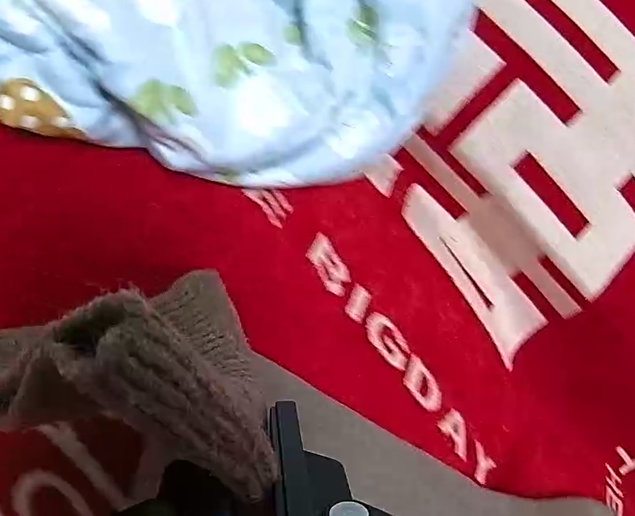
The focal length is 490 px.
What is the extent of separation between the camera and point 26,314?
0.529ft

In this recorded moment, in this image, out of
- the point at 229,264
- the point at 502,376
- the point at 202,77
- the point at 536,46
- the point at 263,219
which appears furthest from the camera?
the point at 502,376

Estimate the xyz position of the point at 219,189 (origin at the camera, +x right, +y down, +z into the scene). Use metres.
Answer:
(-0.050, -0.035, 0.248)

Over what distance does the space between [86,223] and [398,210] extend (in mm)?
244

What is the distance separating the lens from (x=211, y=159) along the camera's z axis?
221 mm

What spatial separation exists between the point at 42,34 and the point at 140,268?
0.363ft

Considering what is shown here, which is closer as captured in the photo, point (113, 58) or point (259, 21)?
point (113, 58)

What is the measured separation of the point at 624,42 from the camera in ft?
0.99

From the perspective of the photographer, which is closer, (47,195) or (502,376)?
(47,195)

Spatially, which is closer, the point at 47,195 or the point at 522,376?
the point at 47,195

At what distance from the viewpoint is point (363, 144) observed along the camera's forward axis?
263 mm

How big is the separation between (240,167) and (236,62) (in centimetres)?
5.1

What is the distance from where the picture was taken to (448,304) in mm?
351

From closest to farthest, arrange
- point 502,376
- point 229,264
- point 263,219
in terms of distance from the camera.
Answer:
point 229,264, point 263,219, point 502,376

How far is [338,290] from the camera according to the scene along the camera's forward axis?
10.89 inches

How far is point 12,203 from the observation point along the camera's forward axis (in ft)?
0.58

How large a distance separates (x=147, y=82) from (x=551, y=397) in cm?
40.6

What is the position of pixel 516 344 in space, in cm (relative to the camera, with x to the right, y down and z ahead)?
(17.6, 7.3, 40.6)

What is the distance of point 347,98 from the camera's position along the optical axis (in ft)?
0.82

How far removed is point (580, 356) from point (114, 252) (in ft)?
1.21

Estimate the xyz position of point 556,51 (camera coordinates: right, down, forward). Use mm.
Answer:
(184, -156, 320)

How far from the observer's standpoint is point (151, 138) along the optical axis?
0.681ft

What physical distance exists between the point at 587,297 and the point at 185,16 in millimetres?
342
